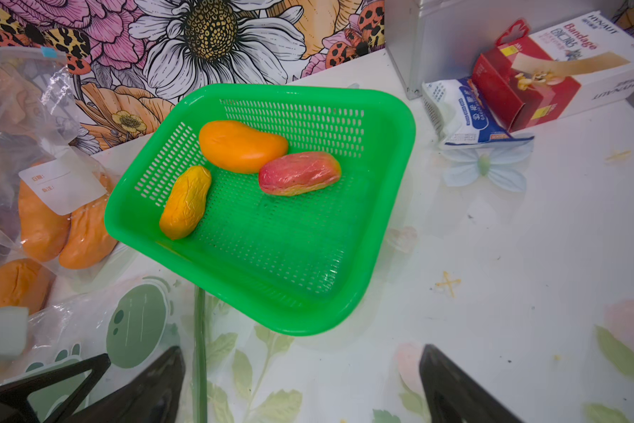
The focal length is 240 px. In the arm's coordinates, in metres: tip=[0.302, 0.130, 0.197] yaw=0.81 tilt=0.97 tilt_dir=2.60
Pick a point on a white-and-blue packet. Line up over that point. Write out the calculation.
White-and-blue packet: pixel (464, 115)
Going straight down, the gripper lands at: (355, 353)
Error right in the image ≈ 0.162 m
Error up in the image ≈ 0.249 m
Image right, in the arm's axes = (cos(yaw), sin(yaw)) = (cos(0.81), sin(0.81)) = (0.689, 0.724)
Image up, in the arm's axes = (-sin(yaw), cos(yaw)) = (-0.724, 0.689)
Move = error right * image right + error up * image up = 0.162 * (0.689, 0.724) + 0.249 * (-0.724, 0.689) = (-0.069, 0.289) m
Goal = tip + move = (0.302, 0.130) + (-0.069, 0.289) = (0.233, 0.419) m
Length of the move = sqrt((-0.069)^2 + 0.289^2) = 0.297 m
Lined up before the move (within 0.02 m)? 0.297 >= 0.02, so no
